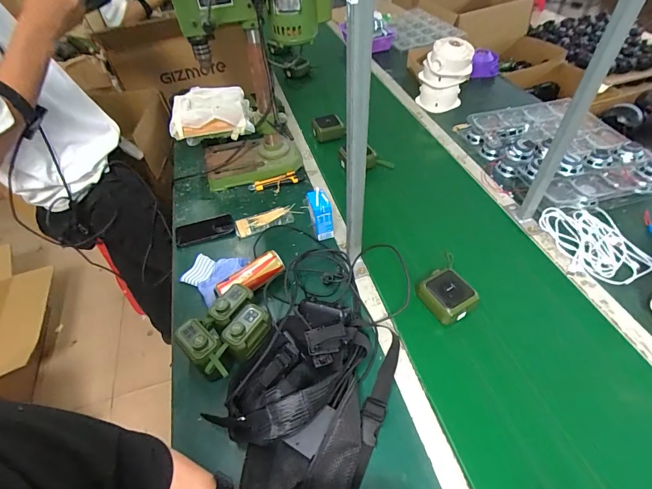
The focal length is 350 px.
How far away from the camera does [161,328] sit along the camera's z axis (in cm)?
150.3

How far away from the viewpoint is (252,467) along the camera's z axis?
55.9 centimetres

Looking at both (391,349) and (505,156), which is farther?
(505,156)

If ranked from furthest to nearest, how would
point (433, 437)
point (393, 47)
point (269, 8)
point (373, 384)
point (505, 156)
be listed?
point (393, 47)
point (505, 156)
point (269, 8)
point (373, 384)
point (433, 437)

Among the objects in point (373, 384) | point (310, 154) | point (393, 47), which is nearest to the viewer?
point (373, 384)

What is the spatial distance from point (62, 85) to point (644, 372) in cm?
139.3

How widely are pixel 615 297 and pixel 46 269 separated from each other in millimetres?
2039

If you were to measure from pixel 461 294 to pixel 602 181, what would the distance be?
55.2cm

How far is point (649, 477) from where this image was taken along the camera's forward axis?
67.6cm

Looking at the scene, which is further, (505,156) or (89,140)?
(505,156)

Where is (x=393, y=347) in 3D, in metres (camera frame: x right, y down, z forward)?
(0.126, 0.193, 0.658)

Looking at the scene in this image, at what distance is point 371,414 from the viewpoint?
581 millimetres

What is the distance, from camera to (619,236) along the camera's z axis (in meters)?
0.789

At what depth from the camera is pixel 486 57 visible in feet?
4.433

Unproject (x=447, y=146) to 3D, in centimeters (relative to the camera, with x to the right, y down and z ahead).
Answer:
(37.3, -30.1, 107.4)

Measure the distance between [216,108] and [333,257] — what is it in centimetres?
52.1

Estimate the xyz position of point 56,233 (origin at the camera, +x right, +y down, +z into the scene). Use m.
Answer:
(-0.691, -0.029, 0.895)

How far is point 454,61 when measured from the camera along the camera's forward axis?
3.580 ft

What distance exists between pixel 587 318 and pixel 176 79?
152.6 centimetres

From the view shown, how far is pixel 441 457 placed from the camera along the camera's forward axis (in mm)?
546

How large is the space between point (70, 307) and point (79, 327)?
0.338 ft

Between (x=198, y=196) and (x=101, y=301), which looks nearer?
(x=198, y=196)

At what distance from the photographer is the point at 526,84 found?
1983 millimetres
